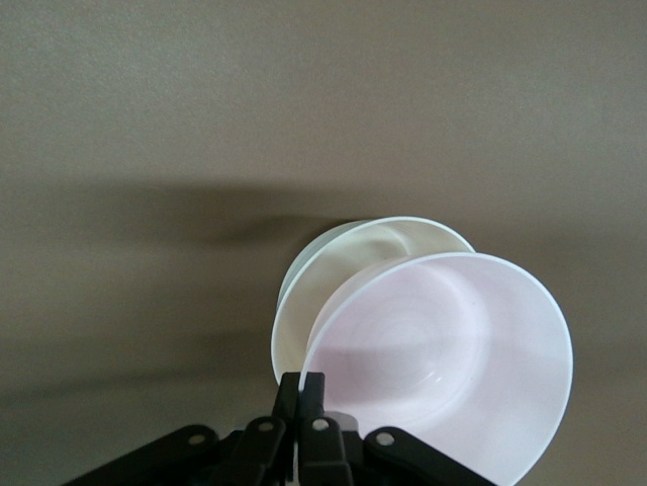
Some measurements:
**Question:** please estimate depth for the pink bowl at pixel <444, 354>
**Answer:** Roughly 20.0 centimeters from the viewpoint.

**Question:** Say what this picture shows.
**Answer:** A black gripper is at the rim of a pale pink cup or bowl that overlaps a cream-coloured one, above a plain brownish-grey surface.

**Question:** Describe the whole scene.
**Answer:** Two round, open containers, one pale pink and one cream, overlap near the lower middle of the view, with the pink one in front. A black gripper with visible screws reaches in from the bottom edge, its tips at the pink container's rim. The background is a plain brownish-grey surface with soft shadows stretching to the left.

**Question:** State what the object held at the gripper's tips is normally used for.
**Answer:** It looks like a cup or small bowl, which is normally used for holding drinks or food.

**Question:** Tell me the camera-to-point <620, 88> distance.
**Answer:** Depth: 25.4 centimeters.

